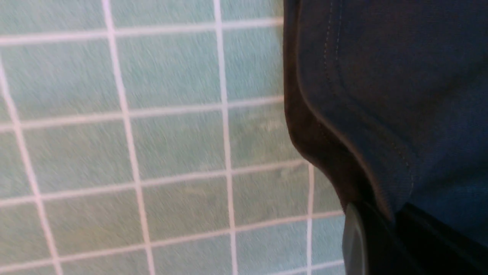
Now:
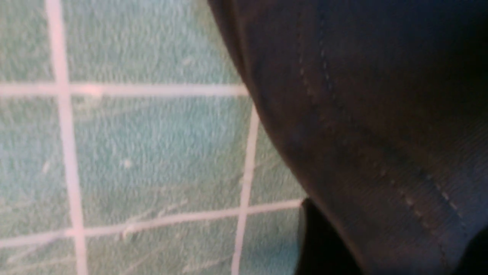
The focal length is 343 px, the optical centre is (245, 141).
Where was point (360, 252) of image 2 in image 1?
moved
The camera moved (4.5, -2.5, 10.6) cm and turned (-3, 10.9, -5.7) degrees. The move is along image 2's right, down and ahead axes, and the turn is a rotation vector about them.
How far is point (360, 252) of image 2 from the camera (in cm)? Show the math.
In image 1: it moved, so can't triangulate
Estimated depth ≈ 7.2 cm
